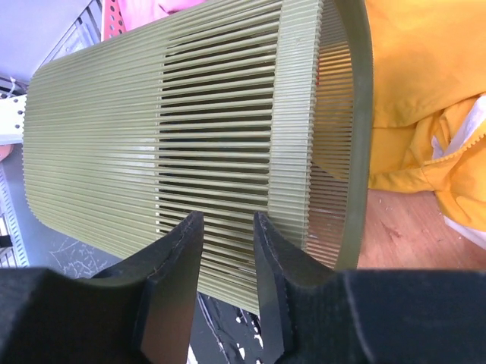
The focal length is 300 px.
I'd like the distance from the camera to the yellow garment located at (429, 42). The yellow garment sits about 26.2 centimetres away.
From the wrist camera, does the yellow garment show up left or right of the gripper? Confirmed: right.
